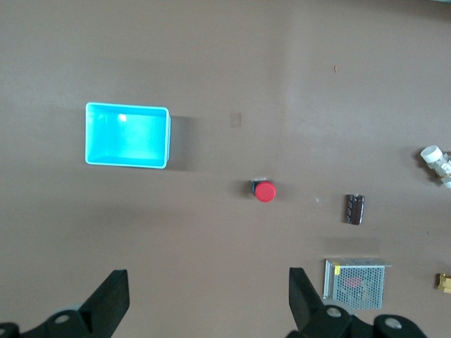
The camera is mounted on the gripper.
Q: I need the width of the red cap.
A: Around 3.9 cm.
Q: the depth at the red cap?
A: Around 50.5 cm.
